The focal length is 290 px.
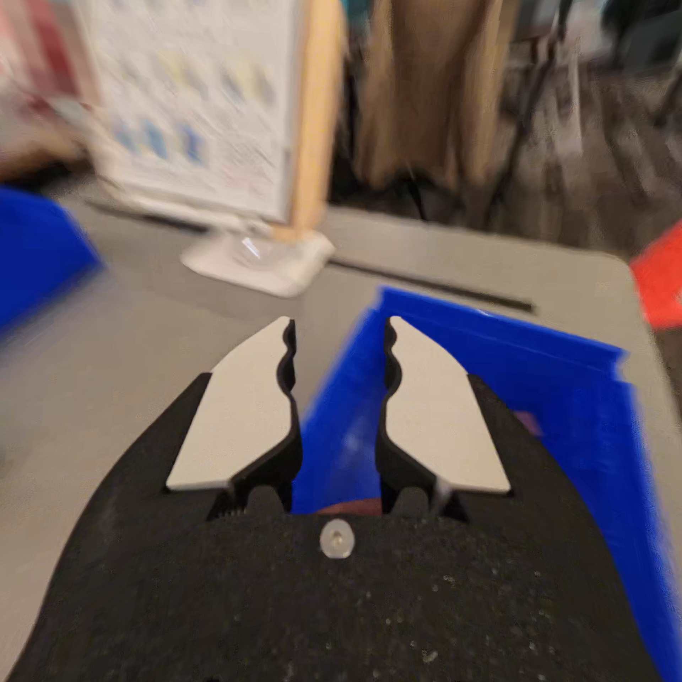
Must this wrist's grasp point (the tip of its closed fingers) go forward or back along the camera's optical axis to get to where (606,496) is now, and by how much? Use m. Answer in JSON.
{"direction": "forward", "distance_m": 0.052}

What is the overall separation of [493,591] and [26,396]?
524 mm

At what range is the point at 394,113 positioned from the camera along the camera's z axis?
4.586 feet

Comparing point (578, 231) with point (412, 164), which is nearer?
point (412, 164)

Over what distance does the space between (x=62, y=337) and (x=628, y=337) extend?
2.556ft

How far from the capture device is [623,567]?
0.17 meters

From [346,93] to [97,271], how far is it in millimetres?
2329

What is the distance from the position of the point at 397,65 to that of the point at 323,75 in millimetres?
1394

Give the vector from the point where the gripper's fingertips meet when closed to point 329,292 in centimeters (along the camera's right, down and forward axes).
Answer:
(-1.8, -6.8, 31.0)

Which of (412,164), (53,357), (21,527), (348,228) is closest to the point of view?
(21,527)

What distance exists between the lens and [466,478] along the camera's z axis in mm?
63

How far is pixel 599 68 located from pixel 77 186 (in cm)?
613.5

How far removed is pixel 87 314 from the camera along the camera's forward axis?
17.54 inches

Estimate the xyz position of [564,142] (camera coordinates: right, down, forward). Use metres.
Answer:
(1.288, -1.141, 1.646)

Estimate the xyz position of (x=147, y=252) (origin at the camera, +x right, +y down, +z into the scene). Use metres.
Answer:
(-0.367, -0.168, 0.543)

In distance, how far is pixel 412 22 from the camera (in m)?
1.13

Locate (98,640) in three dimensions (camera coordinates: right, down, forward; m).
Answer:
(-0.033, 0.041, 0.039)

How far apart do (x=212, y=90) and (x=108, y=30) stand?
157 mm

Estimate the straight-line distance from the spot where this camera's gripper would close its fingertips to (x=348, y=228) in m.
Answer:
0.47

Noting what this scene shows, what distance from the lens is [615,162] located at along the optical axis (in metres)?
2.30

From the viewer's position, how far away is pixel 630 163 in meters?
2.28

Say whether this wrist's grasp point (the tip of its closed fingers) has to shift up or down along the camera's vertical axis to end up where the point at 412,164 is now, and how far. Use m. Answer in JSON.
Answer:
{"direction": "up", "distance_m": 0.960}

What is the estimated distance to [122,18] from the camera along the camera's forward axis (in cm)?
31.8

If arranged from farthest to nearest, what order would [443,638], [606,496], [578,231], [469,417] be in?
1. [578,231]
2. [606,496]
3. [469,417]
4. [443,638]

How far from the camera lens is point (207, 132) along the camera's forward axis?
0.33 metres

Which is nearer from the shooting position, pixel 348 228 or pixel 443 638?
pixel 443 638

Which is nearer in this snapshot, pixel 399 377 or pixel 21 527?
pixel 399 377
